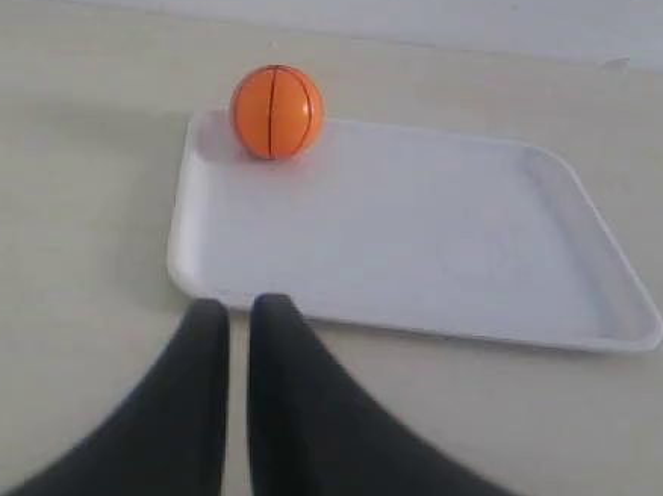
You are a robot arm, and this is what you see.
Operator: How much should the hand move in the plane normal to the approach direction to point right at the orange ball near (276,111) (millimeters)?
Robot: right by 21 mm, down by 44 mm
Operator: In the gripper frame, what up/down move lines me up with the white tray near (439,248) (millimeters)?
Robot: down by 115 mm
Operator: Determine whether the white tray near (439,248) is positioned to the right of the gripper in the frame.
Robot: yes
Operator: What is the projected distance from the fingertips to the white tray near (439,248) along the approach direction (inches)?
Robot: about 11.6 in
